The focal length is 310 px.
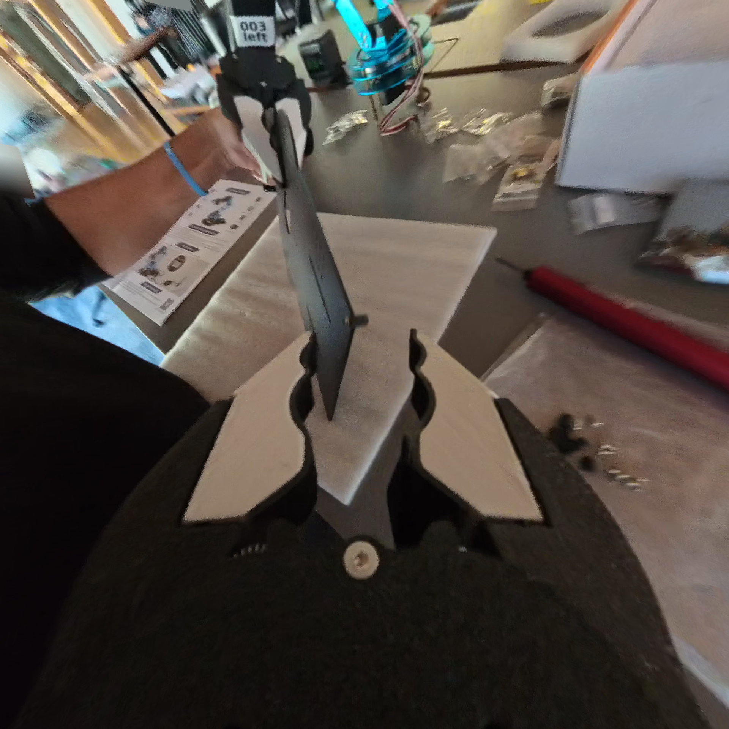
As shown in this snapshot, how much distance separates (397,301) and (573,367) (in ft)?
0.51

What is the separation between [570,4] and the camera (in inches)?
16.40

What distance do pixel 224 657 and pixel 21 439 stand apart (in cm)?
19.9

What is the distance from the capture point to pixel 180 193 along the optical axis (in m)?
0.40

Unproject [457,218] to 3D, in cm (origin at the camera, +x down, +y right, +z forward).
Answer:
(-15.5, 9.9, 32.4)

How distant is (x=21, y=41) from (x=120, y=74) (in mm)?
3165

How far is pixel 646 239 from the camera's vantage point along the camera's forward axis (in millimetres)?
240

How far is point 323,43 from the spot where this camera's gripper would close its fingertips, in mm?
770

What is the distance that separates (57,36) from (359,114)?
22.682ft

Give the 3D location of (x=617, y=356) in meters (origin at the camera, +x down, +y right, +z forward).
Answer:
(-0.005, 0.173, 0.209)

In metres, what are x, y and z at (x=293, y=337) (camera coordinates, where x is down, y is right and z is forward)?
(-0.029, -0.076, 0.325)

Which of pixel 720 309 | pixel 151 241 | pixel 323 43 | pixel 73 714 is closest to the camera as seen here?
pixel 73 714

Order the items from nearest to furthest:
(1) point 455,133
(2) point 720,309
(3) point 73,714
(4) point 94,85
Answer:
(3) point 73,714 < (2) point 720,309 < (1) point 455,133 < (4) point 94,85

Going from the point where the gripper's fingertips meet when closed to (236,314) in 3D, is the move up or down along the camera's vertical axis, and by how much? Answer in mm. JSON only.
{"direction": "up", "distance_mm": 46}

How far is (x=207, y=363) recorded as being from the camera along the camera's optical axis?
13.98 inches

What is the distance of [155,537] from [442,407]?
0.07 metres

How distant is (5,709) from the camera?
0.12 m

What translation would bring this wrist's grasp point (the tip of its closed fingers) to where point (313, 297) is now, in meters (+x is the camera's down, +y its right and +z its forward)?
(-0.041, -0.042, 0.104)

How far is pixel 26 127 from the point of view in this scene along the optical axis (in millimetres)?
4500

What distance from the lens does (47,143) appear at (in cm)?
429.2

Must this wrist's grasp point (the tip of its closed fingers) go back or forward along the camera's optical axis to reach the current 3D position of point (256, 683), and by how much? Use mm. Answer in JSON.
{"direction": "back", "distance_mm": 113}

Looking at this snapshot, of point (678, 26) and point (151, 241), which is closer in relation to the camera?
point (678, 26)

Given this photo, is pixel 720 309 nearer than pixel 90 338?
Yes

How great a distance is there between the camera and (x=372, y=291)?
317 millimetres

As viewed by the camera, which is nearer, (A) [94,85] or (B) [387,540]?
(B) [387,540]

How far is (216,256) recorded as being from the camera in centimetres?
46.7

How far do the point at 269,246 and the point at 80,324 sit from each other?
146.96 inches
